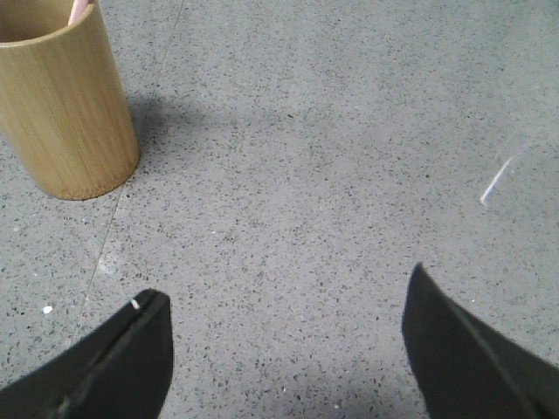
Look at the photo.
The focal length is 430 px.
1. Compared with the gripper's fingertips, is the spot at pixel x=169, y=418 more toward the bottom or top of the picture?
Bottom
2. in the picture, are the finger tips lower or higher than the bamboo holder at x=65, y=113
Lower
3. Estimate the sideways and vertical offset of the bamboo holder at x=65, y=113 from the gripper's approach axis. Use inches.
Left: 5.0 in, then up: 1.2 in
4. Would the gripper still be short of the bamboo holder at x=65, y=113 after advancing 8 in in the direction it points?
Nope
